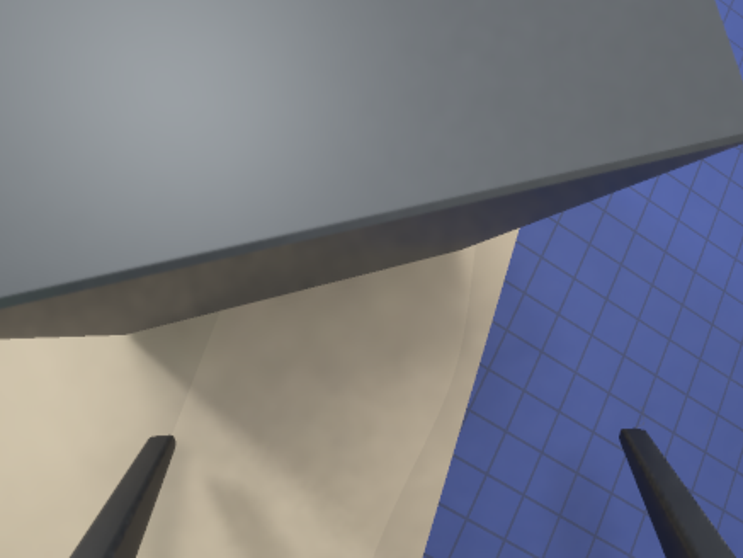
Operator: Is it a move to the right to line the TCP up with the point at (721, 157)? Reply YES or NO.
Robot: YES
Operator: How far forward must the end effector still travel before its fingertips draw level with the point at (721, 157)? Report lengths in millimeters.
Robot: 94 millimeters more.
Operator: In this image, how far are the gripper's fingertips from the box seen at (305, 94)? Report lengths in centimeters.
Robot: 9.5 centimeters, roughly.
